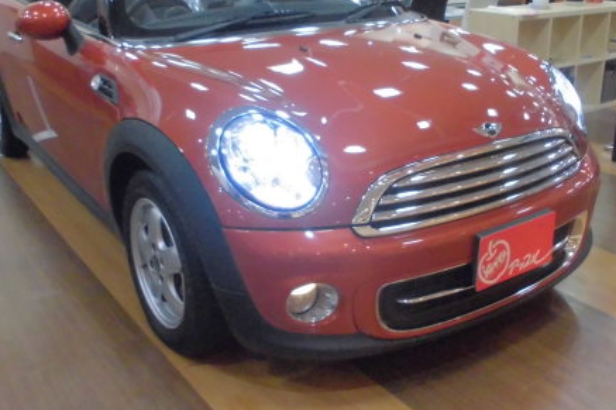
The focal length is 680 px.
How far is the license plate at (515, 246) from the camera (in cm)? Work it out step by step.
Opposite edges: (553, 212), (477, 290)
Physical span ≈ 32.1 cm
Span in the image = √((553 − 477)² + (290 − 212)²) = 109 px
Distance from the camera = focal length × physical span / span in the image = 680 × 32.1 / 109 = 200.3 cm
